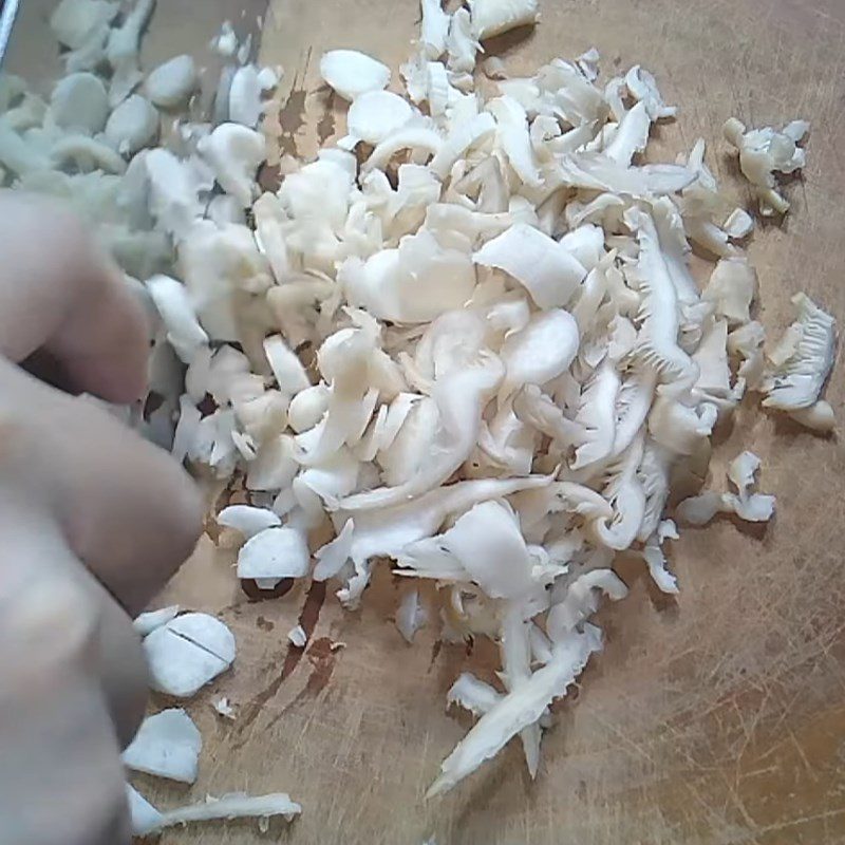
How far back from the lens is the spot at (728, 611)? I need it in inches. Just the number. 18.6
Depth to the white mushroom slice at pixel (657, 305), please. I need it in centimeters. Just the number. 48.8
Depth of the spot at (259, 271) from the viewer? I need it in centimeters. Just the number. 49.2
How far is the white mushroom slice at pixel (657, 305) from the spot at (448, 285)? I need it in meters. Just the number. 0.053
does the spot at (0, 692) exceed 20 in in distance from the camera no
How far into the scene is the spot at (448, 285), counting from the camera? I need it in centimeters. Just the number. 48.0
